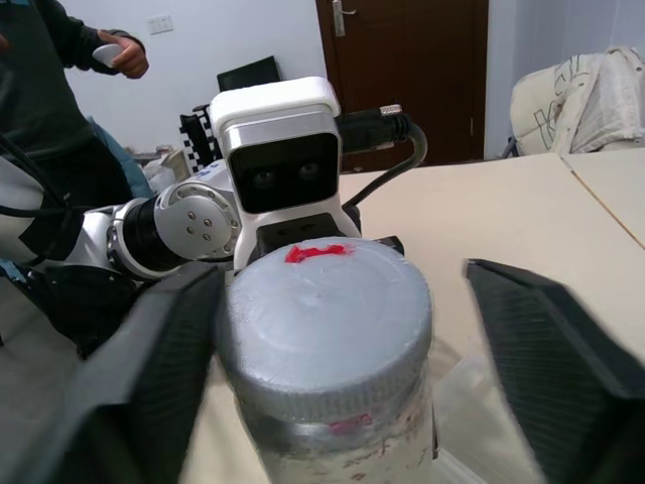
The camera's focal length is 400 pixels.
Pixel (194, 406) is less than 30 millimetres from camera, true? no
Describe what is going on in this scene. A container with a grey lid stands between two dark, blurry gripper fingers in the foreground. Behind it are a white and black robot arm and a pale tabletop. A person in dark clothes stands on the left, and a light-coloured bag or cloth sits on the right.
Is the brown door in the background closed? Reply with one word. Yes
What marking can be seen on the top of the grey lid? There is a small smear of bright red near its far edge.
